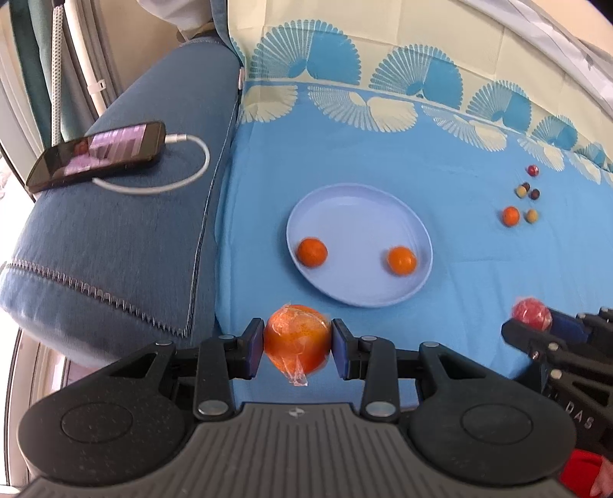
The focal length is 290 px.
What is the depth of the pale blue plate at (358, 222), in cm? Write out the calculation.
Actual size ≈ 20.3 cm
Edges: (289, 217), (429, 273)
Apparent size = √((429 − 289)² + (273 − 217)²) = 151 px
Depth = focal length × actual size / apparent size = 290 × 20.3 / 151 = 39.0 cm
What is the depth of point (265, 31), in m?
0.498
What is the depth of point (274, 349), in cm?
13.3
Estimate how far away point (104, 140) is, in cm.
24.1
